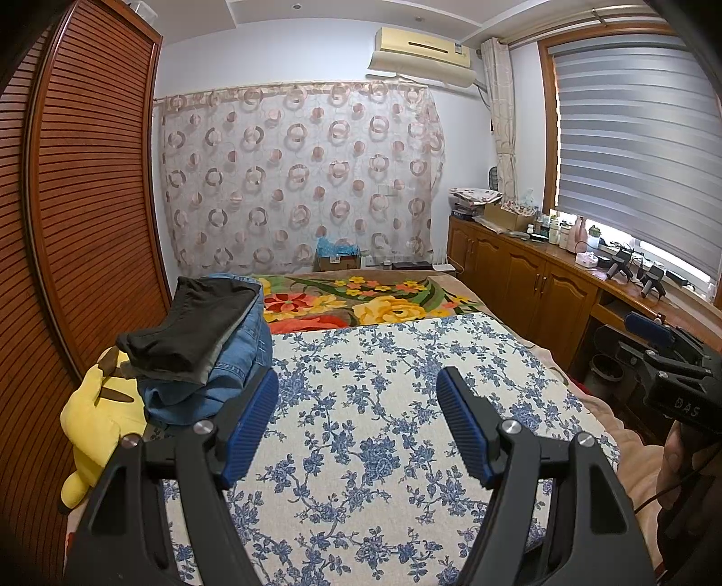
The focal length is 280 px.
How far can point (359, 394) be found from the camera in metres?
0.40

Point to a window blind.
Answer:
(632, 135)

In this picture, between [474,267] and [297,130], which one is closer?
[297,130]

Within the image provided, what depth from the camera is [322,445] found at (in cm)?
31.1

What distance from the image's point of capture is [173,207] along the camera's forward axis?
176.4 centimetres

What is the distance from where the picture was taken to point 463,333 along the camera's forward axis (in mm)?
547

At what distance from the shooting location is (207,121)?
1555 millimetres

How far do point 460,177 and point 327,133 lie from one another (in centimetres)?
121.4

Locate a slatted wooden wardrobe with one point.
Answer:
(81, 203)

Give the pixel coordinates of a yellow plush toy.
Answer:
[95, 419]

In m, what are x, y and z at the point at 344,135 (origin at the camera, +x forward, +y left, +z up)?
(1.864, 0.109, 1.260)

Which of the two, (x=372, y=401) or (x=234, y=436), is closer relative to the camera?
(x=234, y=436)

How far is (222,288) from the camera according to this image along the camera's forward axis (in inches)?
16.95

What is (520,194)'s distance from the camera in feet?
6.19

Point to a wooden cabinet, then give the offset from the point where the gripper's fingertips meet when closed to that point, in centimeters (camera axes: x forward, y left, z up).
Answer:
(533, 275), offset (129.9, -105.1, 17.8)

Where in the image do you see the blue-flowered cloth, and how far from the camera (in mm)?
(384,451), 306 mm

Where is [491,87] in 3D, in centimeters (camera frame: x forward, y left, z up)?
(160.4, -110.5, 176.8)

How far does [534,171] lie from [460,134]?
0.74 meters

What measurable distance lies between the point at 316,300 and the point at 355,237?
1060 mm

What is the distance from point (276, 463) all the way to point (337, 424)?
100 millimetres

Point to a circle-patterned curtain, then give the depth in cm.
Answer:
(298, 176), 193.5 cm

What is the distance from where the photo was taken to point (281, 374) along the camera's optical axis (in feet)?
1.41

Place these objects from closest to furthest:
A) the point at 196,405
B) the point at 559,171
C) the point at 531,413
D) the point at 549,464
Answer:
the point at 549,464 → the point at 196,405 → the point at 531,413 → the point at 559,171
